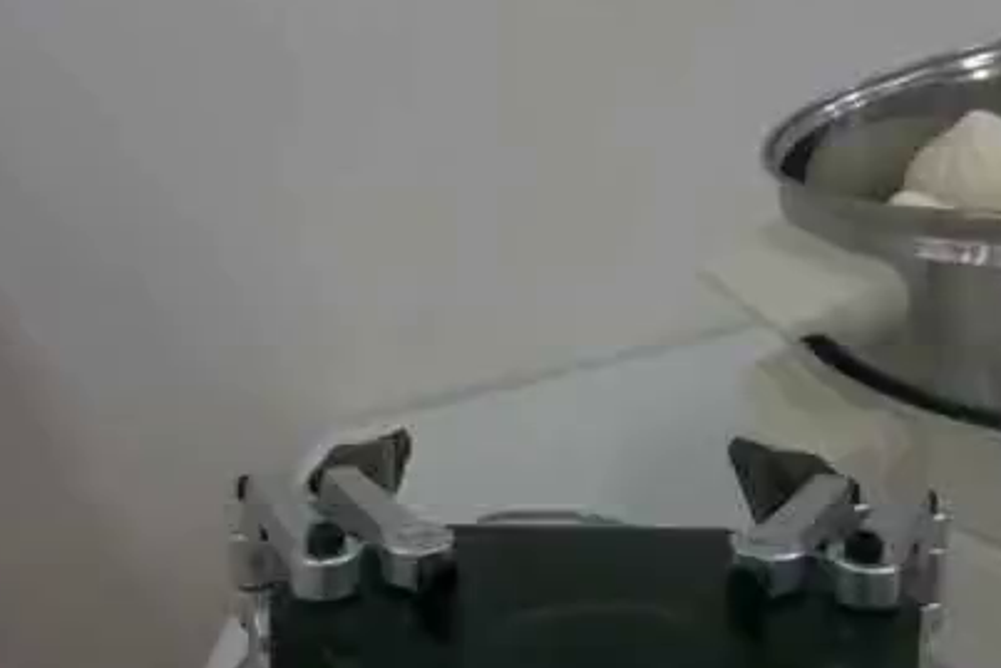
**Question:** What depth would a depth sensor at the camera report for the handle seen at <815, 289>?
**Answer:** ~27.9 cm

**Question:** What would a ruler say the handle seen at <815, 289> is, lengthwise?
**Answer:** ~7.0 cm

